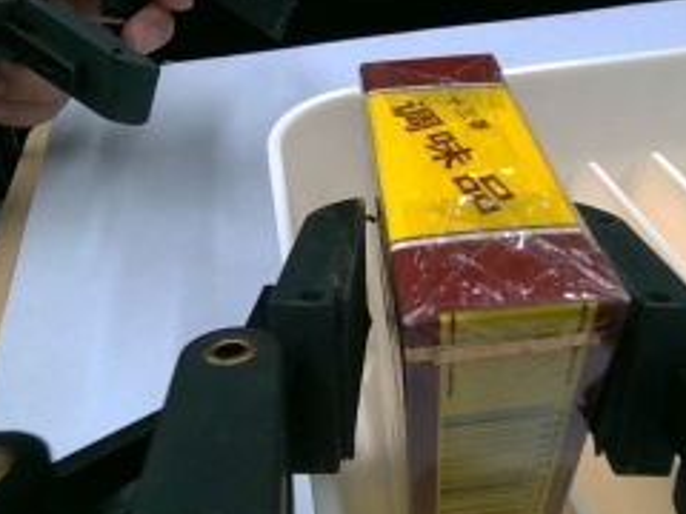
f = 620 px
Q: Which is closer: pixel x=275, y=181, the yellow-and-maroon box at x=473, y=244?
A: In the comparison between pixel x=275, y=181 and the yellow-and-maroon box at x=473, y=244, the closer to the camera is the yellow-and-maroon box at x=473, y=244.
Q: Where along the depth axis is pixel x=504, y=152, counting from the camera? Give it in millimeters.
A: The depth at pixel x=504, y=152 is 84 mm.
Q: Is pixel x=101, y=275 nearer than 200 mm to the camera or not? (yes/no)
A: No
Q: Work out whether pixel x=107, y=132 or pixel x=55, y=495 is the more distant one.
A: Between pixel x=107, y=132 and pixel x=55, y=495, the greater distance from the camera belongs to pixel x=107, y=132.
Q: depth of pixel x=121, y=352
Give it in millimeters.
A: Relative to the camera, pixel x=121, y=352 sits at a depth of 232 mm.
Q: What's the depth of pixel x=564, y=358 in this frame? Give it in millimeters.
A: The camera sees pixel x=564, y=358 at a depth of 71 mm.
